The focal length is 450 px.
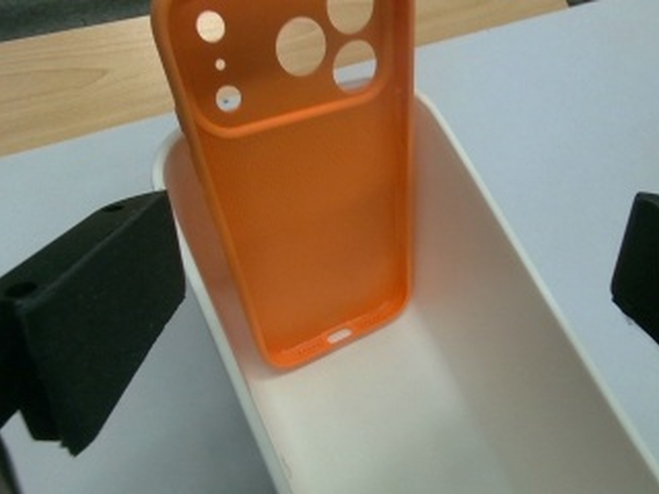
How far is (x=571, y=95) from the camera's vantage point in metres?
0.299

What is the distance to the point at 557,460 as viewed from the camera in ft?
0.520

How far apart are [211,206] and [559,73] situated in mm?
282

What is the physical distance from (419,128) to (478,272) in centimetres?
5.8

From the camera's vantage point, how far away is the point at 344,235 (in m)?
0.180

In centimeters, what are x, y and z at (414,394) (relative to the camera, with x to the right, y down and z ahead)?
(4.0, 6.9, 20.6)

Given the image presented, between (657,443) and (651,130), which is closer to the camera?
(657,443)

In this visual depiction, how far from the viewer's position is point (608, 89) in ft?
1.008

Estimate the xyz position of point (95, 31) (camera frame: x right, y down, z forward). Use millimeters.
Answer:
(-144, -134, 289)

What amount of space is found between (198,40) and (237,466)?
0.160m

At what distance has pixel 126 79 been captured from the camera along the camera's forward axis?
0.908ft

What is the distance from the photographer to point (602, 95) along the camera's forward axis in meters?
0.304

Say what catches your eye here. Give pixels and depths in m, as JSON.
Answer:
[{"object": "white bin", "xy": [519, 340], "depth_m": 0.152}, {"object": "case", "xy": [303, 194], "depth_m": 0.161}]

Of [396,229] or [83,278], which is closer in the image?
[83,278]

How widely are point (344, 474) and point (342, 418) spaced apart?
22 millimetres

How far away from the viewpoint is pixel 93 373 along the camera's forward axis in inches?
2.75

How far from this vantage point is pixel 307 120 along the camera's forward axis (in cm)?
14.6

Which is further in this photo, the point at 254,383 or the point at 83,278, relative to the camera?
the point at 254,383
